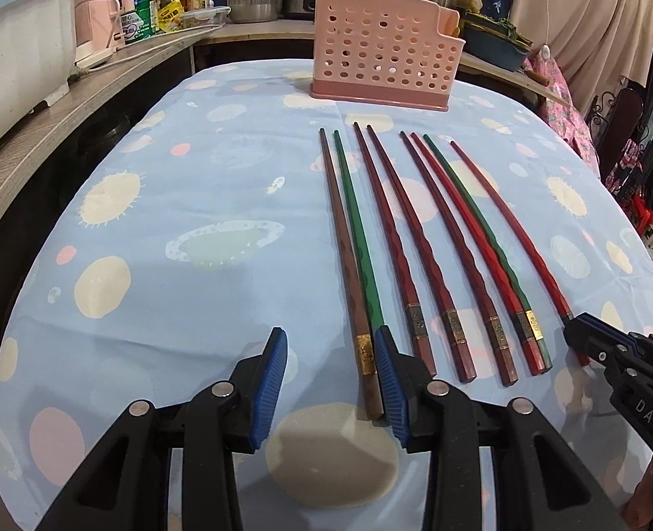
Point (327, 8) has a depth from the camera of 219mm.
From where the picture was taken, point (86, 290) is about 136mm away.
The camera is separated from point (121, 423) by 56mm.
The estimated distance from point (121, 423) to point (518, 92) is 1097mm.
